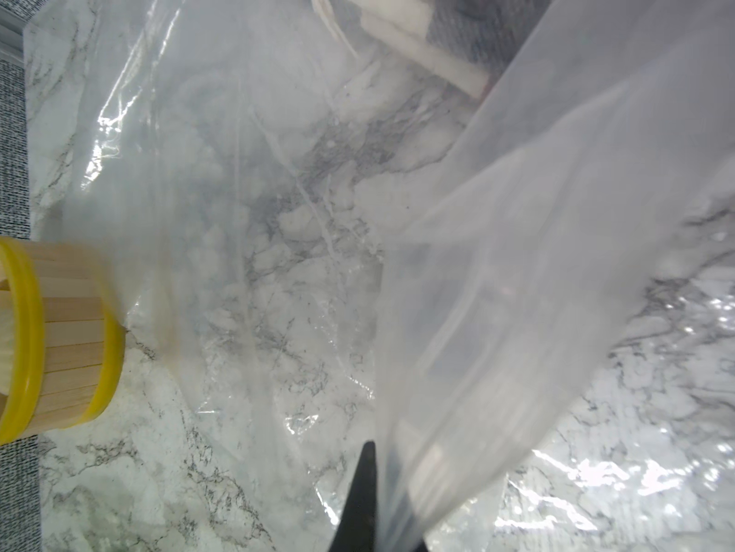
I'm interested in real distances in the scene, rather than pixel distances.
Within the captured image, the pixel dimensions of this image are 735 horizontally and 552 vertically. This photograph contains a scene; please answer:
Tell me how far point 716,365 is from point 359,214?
16.0 cm

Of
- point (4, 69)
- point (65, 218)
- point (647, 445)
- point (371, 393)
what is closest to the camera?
point (647, 445)

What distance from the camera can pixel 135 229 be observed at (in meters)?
0.263

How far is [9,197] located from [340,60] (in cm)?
44.8

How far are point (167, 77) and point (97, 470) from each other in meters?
0.328

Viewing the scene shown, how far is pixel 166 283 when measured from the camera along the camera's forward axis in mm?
244

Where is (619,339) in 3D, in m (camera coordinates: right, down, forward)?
(0.103, 0.024, 0.126)

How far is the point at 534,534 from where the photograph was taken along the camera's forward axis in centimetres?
13.8

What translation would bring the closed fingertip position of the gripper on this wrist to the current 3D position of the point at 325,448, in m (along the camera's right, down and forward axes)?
(-0.025, 0.044, 0.086)

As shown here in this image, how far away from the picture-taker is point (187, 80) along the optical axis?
9.15 inches

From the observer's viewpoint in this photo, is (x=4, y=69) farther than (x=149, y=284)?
Yes

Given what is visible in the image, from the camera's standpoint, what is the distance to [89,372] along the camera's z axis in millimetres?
248

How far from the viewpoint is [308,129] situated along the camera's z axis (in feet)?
0.615

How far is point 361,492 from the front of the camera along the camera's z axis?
0.234 feet

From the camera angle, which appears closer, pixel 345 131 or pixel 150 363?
pixel 345 131

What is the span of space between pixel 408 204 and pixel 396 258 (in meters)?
0.028

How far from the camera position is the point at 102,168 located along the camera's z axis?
0.950 feet

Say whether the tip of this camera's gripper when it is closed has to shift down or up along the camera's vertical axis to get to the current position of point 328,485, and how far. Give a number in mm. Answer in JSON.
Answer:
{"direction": "down", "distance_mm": 64}

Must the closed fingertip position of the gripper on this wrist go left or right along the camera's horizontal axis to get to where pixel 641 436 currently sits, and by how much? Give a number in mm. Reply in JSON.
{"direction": "right", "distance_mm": 110}

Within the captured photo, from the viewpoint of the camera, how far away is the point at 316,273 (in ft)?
0.603

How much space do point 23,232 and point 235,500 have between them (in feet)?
1.300

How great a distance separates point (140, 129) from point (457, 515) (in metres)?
0.345

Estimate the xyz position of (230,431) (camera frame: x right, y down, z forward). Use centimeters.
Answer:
(-9.6, 10.2, 21.4)

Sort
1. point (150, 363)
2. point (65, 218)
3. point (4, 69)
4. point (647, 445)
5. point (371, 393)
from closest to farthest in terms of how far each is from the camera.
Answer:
1. point (647, 445)
2. point (371, 393)
3. point (150, 363)
4. point (65, 218)
5. point (4, 69)

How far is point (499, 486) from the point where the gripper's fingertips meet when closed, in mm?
89

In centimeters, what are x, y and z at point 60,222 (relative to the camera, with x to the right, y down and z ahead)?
(-32.3, -5.2, 32.3)

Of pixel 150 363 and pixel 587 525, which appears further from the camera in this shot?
pixel 150 363
